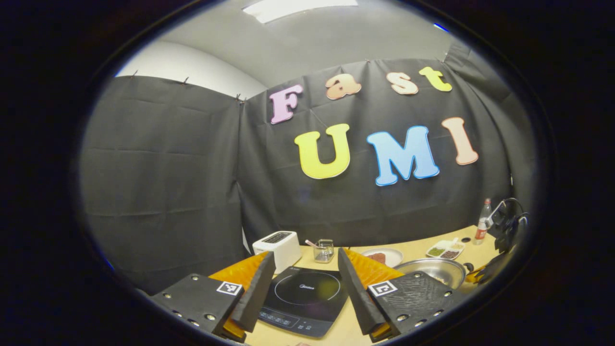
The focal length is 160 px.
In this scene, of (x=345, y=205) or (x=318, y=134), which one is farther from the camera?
(x=318, y=134)

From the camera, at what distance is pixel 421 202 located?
2.170ft

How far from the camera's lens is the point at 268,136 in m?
1.085

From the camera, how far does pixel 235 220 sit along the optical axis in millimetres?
1008

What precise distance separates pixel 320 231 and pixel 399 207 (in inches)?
19.14

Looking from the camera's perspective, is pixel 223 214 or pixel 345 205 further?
pixel 223 214

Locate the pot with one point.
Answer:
[435, 269]

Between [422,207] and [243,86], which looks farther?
[243,86]

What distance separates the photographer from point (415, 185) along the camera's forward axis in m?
0.684

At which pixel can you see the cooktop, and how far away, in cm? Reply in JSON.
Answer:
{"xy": [303, 292], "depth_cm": 34.1}

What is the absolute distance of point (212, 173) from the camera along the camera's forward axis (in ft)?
3.210

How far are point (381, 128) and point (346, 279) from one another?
2.886ft

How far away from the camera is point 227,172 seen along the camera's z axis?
107.4 centimetres

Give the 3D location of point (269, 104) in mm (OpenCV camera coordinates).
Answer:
(-325, -691, 1156)

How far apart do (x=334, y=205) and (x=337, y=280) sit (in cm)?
49.8

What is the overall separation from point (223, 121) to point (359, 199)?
1.280 m

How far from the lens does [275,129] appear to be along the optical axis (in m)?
1.072

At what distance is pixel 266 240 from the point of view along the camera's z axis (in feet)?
2.041

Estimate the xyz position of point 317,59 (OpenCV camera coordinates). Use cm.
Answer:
(14.9, -209.2, 176.3)
